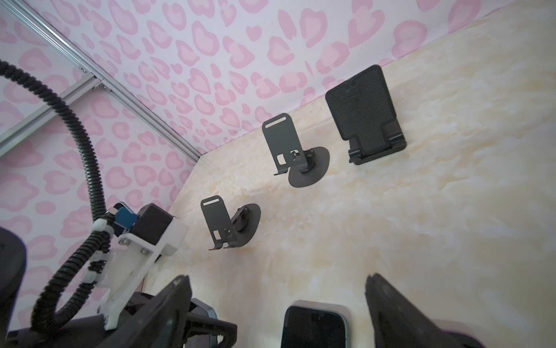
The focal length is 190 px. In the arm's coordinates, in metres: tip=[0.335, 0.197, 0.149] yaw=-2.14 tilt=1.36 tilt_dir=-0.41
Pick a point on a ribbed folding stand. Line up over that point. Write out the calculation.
Ribbed folding stand: pixel (367, 117)
Spot straight below the gripper: (371, 338)
Error right in the image ~ 0.087 m (measured in the arm's xy plane; from this camera angle, the point appears left of the landing spot)
Error up in the image ~ 0.193 m
Image right, in the arm's axes = (cos(yaw), sin(yaw)) = (cos(-2.14), sin(-2.14)) = (-0.539, -0.842)
Image up, in the arm's axes = (-sin(yaw), cos(yaw)) = (0.842, -0.539)
Move = error right * image right + error up * image up = 0.087 * (-0.539, -0.842) + 0.193 * (0.842, -0.539) = (0.116, -0.177) m
Goal = tip + move = (0.335, 0.197) + (0.116, -0.177) = (0.451, 0.020) m
Length of the move = sqrt(0.116**2 + (-0.177)**2) = 0.212 m
Lined up to begin with (within 0.02 m)? 0.212 >= 0.02, so no
